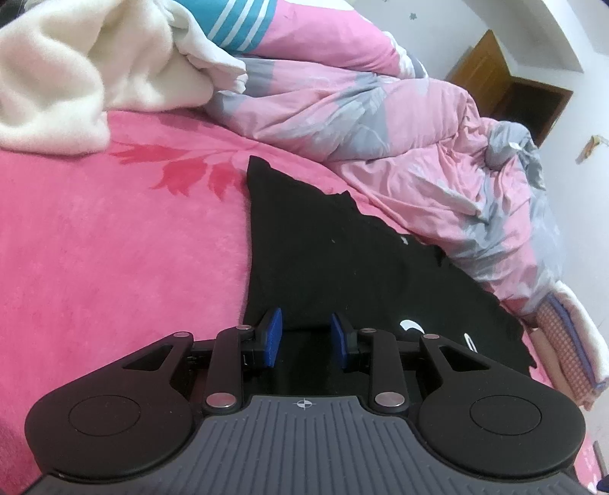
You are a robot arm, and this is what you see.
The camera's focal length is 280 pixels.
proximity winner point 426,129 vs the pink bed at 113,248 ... the pink bed at 113,248
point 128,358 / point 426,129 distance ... 58 centimetres
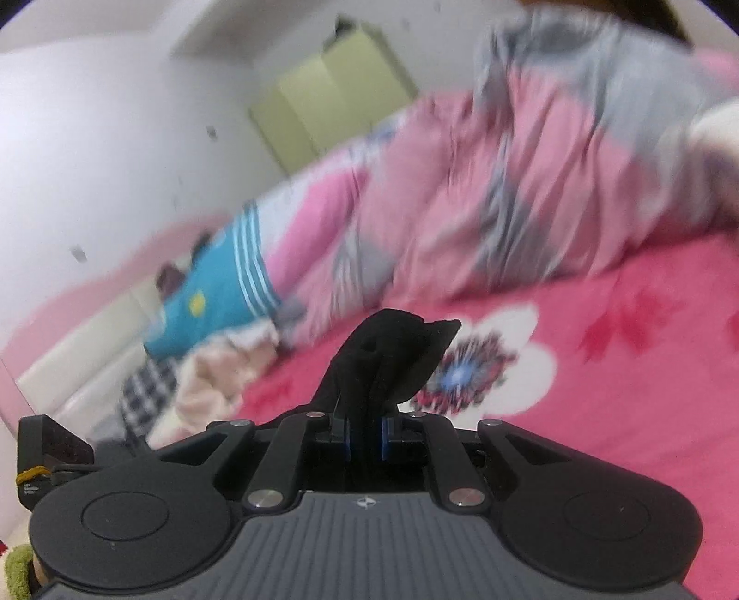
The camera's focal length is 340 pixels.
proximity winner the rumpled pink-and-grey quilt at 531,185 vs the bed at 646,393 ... the bed
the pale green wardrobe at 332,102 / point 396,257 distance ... 173 centimetres
